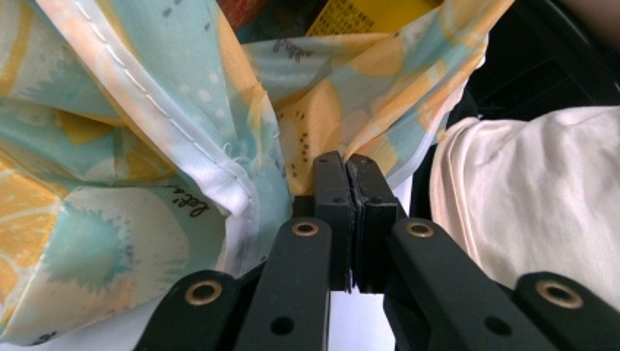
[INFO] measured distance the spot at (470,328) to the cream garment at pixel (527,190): 20.7 centimetres
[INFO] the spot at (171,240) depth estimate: 8.6 centimetres
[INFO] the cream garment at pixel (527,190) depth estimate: 21.3 centimetres
